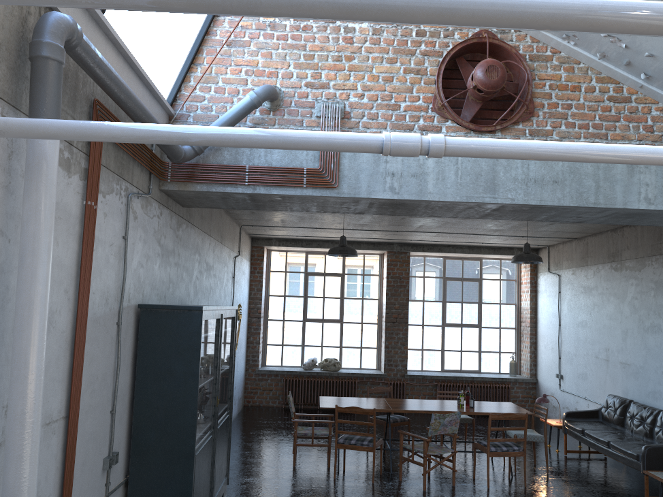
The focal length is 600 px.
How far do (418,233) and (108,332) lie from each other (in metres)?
8.45

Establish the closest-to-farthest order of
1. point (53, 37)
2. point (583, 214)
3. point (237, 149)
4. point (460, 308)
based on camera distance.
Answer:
point (53, 37), point (237, 149), point (583, 214), point (460, 308)

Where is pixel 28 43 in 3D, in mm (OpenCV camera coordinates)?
(-1634, -1102, 3265)

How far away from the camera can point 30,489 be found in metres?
2.88

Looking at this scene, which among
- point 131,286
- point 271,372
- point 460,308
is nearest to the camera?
point 131,286

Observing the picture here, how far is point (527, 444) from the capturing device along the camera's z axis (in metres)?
10.8

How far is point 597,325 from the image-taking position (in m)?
11.1

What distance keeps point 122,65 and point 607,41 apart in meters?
4.49

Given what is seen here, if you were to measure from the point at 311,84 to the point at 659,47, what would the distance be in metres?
3.32

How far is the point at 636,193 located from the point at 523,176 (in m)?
1.16

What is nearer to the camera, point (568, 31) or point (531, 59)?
point (568, 31)

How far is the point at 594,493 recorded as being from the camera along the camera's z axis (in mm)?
7940

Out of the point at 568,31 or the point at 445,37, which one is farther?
the point at 445,37

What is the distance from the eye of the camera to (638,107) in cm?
628

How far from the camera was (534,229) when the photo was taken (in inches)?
441

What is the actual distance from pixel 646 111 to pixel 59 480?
6.29 m

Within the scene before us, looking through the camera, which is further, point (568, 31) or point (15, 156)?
point (15, 156)

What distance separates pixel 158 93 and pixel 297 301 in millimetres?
9862

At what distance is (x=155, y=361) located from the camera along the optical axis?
17.4 ft

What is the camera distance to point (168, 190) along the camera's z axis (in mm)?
6043

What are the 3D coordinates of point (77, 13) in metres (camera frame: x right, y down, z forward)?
(-1.60, -1.48, 3.81)

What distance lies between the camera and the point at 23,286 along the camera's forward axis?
293 centimetres

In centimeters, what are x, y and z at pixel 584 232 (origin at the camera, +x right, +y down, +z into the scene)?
(477, -30, 1133)
